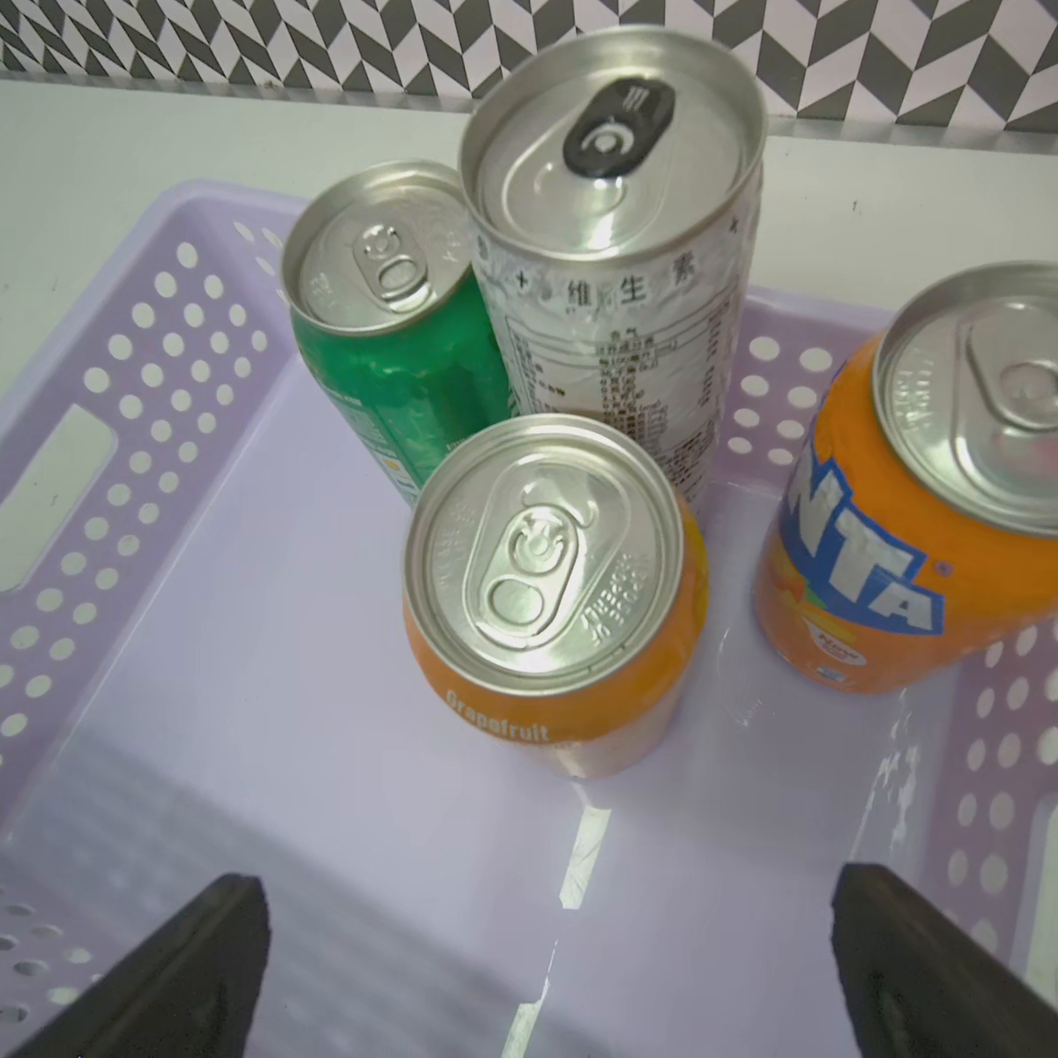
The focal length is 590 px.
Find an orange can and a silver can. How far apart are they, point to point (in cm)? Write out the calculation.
Orange can: at (1017, 431), depth ≈ 10.8 cm
Silver can: at (611, 148), depth ≈ 11.2 cm
Gap in the image plane ≈ 8.9 cm
Depth gap = 11.2 - 10.8 = 0.4 cm
Straight-line distance = √(gap in the image plane² + depth gap²) = √(8.9² + 0.4²) = 8.9 cm
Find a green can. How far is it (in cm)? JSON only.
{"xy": [382, 288], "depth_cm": 14.5}
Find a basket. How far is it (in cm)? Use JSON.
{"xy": [111, 699], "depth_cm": 24.5}
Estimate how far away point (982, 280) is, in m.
0.117
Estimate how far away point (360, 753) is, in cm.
22.2
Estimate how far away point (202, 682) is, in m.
0.242
